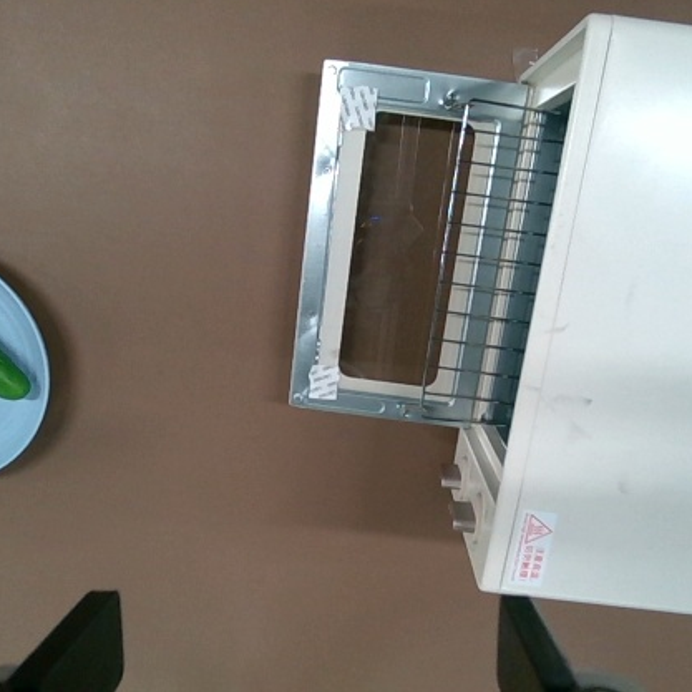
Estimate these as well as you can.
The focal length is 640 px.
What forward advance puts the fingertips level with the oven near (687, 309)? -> 0.231 m
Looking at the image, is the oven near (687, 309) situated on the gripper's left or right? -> right
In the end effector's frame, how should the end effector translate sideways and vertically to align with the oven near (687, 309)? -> 0.200 m right, 0.064 m up
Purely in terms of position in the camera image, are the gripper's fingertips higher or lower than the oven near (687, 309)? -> lower
